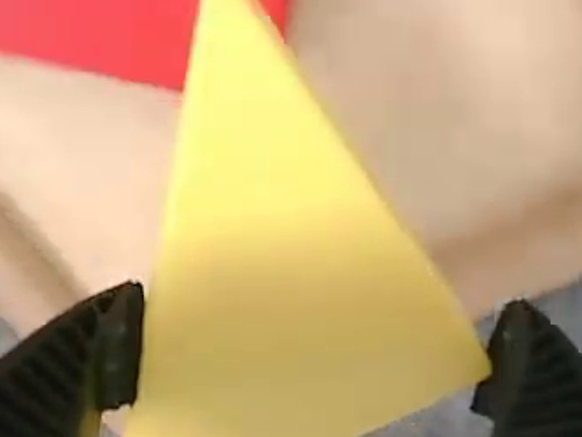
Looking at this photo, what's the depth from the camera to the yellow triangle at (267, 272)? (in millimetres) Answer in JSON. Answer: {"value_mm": 110}
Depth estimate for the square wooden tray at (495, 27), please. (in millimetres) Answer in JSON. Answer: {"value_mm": 128}
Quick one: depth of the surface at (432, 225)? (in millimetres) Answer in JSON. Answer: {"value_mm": 148}
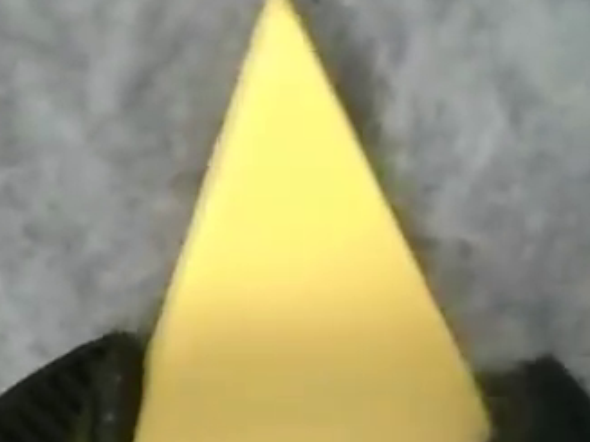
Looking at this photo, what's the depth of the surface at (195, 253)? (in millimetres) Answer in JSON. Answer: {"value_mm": 103}
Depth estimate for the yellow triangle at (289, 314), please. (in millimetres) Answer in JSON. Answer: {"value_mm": 108}
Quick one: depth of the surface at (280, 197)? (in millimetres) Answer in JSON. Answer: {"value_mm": 100}
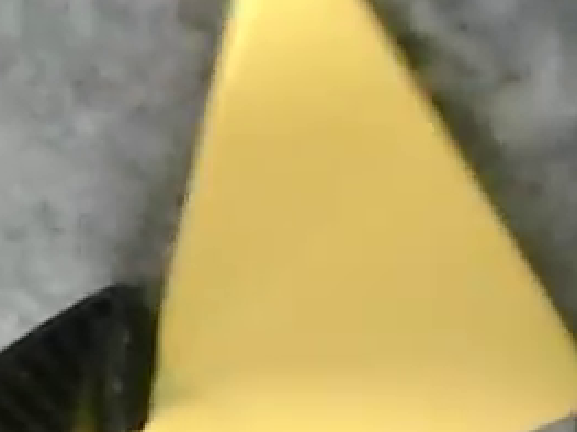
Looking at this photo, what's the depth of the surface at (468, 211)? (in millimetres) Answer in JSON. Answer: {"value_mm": 103}
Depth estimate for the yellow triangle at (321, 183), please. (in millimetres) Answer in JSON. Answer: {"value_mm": 100}
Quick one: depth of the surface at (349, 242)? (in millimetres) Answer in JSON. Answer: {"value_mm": 104}
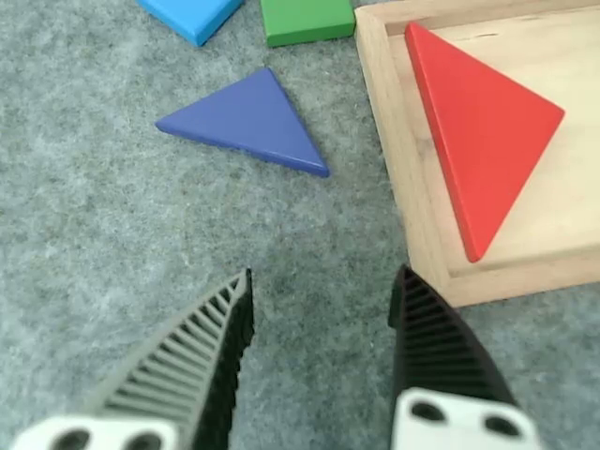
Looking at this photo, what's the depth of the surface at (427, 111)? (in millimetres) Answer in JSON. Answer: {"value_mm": 134}
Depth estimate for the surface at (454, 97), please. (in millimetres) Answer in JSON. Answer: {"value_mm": 132}
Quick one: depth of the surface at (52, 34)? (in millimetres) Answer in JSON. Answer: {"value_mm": 139}
